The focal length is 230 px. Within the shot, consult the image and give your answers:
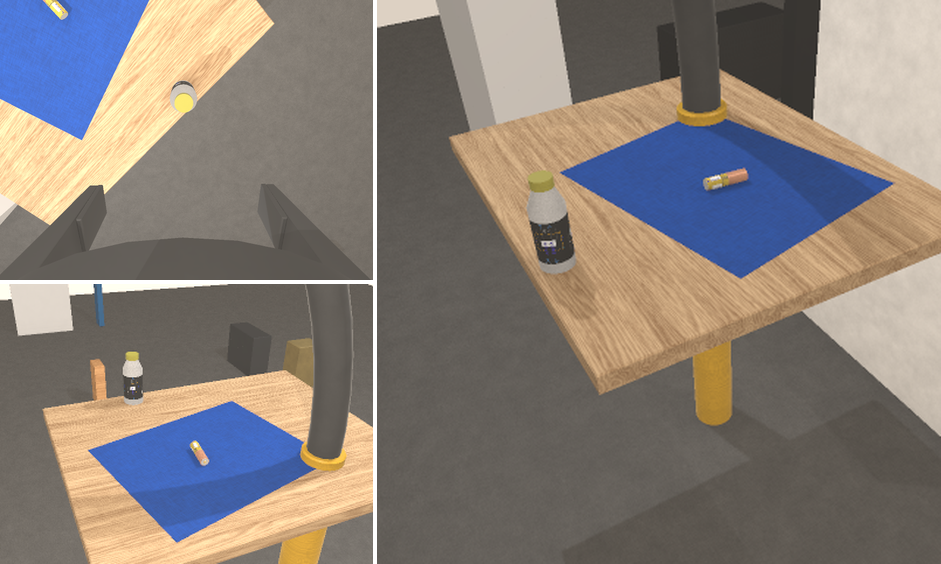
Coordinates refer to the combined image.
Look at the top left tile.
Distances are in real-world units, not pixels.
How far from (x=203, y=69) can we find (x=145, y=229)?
4.533 ft

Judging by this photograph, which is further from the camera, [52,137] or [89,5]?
[52,137]

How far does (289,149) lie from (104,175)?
1.193 metres

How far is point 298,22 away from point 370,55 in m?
0.446

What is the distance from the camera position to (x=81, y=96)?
0.474 meters

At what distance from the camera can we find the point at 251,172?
1.440 metres

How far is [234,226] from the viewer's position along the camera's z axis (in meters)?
1.583

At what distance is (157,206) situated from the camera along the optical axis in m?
1.508

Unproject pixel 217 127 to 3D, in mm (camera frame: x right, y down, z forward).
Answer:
(184, -70, 1331)

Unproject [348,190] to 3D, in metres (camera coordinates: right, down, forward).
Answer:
(1.081, 0.336, 1.505)

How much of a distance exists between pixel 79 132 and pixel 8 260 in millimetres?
1780

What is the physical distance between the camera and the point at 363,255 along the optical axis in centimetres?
170.9

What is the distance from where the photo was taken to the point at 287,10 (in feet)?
3.704

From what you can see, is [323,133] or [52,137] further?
[323,133]

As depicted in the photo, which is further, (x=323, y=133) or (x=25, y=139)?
(x=323, y=133)

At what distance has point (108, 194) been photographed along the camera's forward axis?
4.808 feet

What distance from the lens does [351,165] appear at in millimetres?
1442

